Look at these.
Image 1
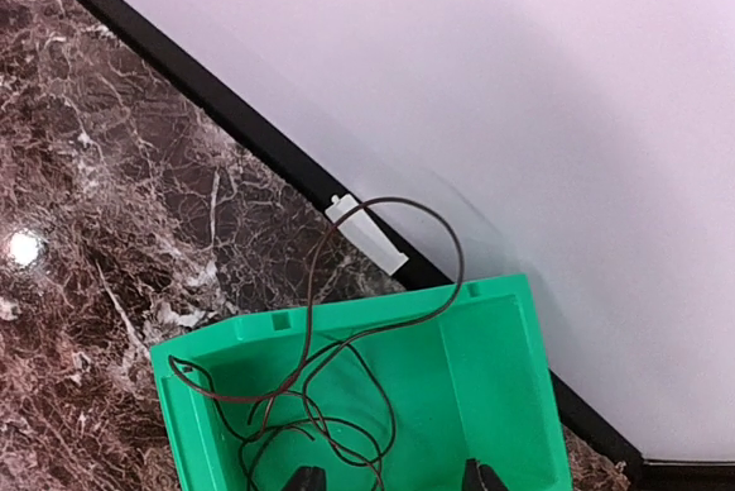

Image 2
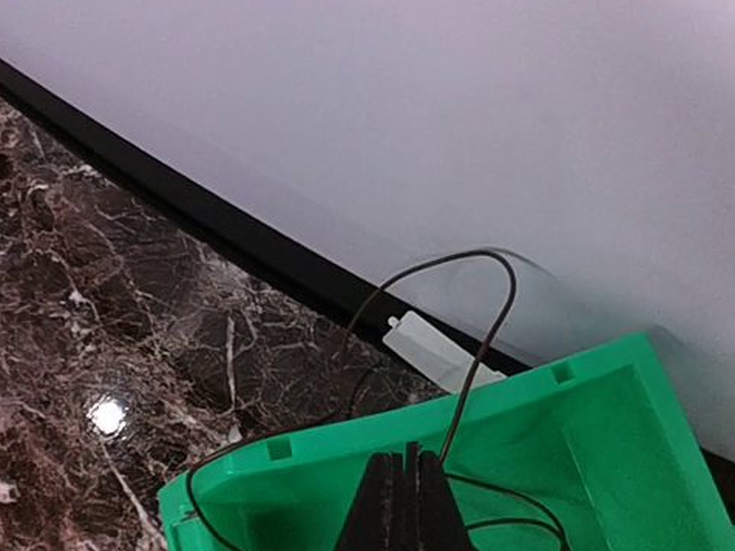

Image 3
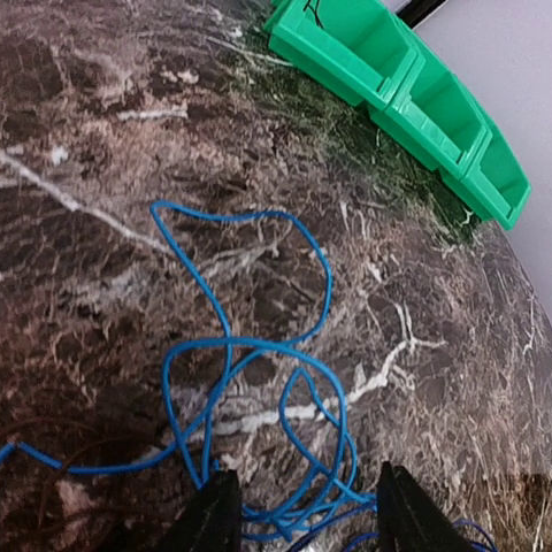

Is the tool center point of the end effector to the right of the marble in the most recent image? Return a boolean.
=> true
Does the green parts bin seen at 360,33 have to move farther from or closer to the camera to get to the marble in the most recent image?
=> closer
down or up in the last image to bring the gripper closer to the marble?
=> up
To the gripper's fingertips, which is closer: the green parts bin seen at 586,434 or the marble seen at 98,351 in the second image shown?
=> the green parts bin
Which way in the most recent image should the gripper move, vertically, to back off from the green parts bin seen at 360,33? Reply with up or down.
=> down
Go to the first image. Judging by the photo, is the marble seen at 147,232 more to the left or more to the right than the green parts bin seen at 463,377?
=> left
